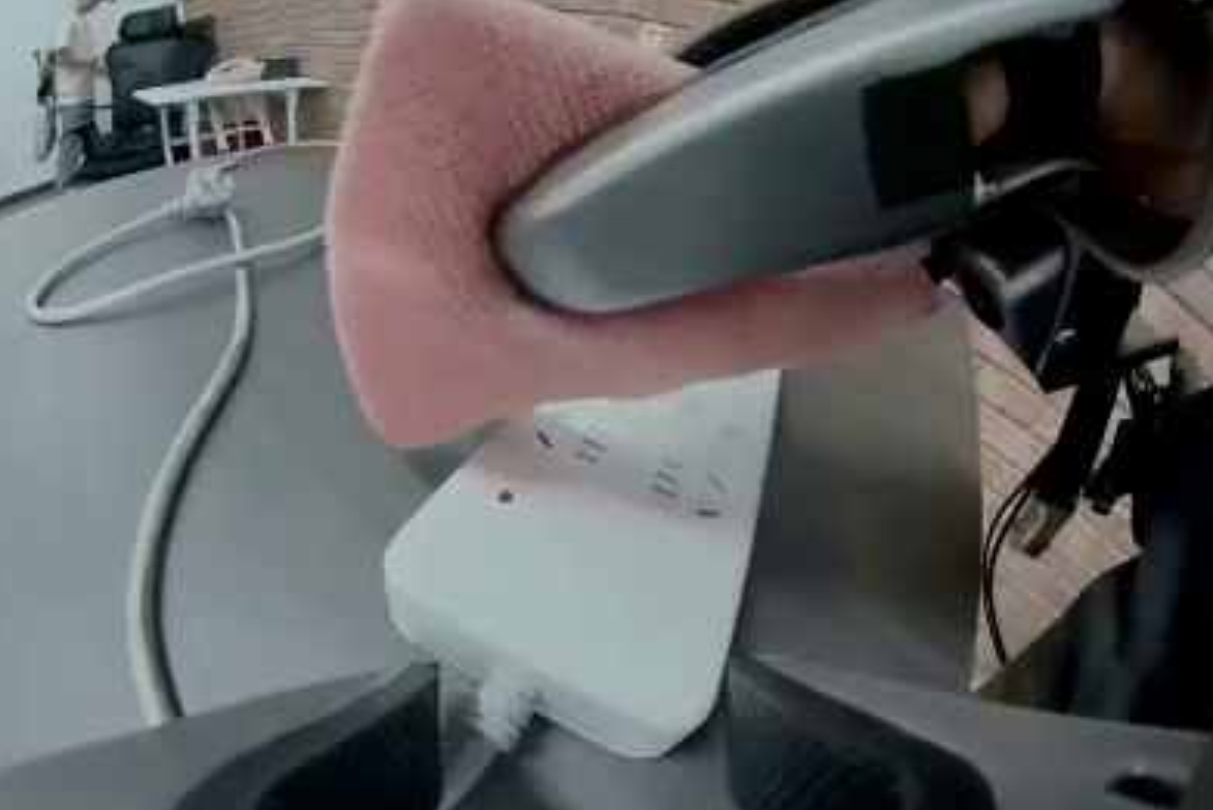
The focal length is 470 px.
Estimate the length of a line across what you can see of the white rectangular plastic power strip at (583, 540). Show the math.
Physical size ~ 8.7 cm
Opposite edges: (423, 509), (746, 573)
Size in the image = sqrt((746 - 423)**2 + (573 - 509)**2) = 329 px
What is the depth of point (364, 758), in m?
0.048
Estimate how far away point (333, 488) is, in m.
0.149
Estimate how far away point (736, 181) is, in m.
0.074
